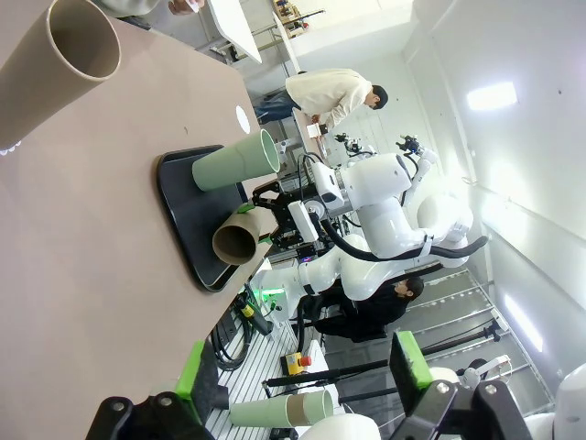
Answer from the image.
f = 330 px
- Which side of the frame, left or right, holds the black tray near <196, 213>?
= left
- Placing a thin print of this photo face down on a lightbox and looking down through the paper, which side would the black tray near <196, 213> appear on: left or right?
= right
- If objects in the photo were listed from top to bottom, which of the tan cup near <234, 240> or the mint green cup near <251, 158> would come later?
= the tan cup
